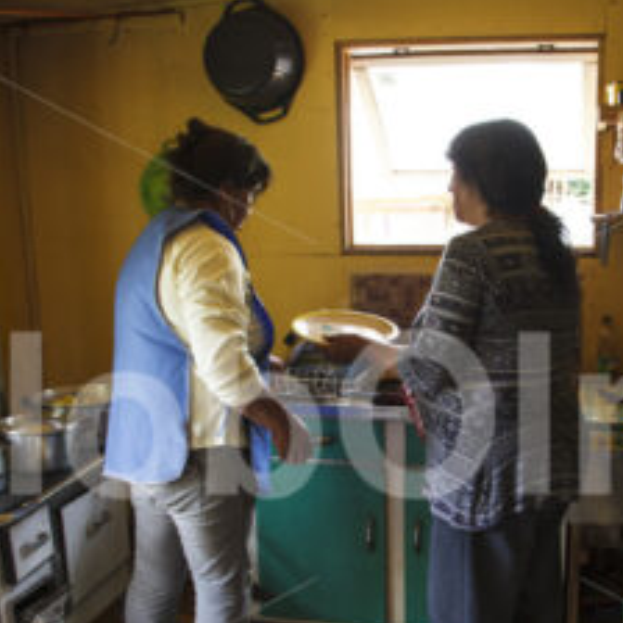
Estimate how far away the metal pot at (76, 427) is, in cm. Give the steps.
Opposite edges: (75, 384), (75, 468)
Physical size ≈ 22.0 cm
Size in pixels = 468 - 384 = 84 px
Focal length ≈ 920 px
Distance from the camera = focal length × physical size / size in pixels = 920 × 22.0 / 84 = 241.0 cm
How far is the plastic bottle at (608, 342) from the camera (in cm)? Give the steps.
Opposite edges: (608, 314), (608, 375)
Physical size ≈ 18.8 cm
Size in pixels = 375 - 314 = 61 px
Distance from the camera = focal length × physical size / size in pixels = 920 × 18.8 / 61 = 283.5 cm
